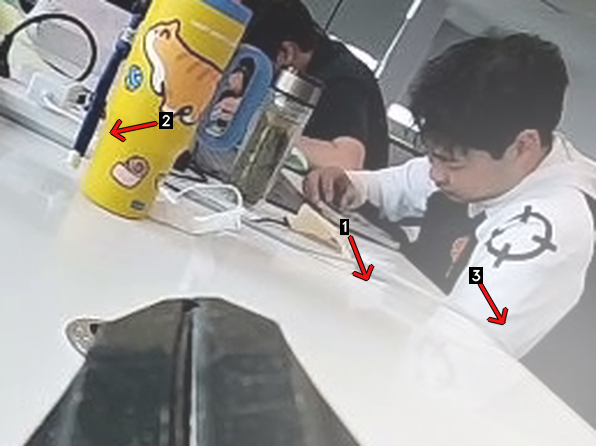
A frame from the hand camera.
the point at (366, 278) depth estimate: 36 inches.
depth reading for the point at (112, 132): 24 inches.
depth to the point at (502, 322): 42 inches.
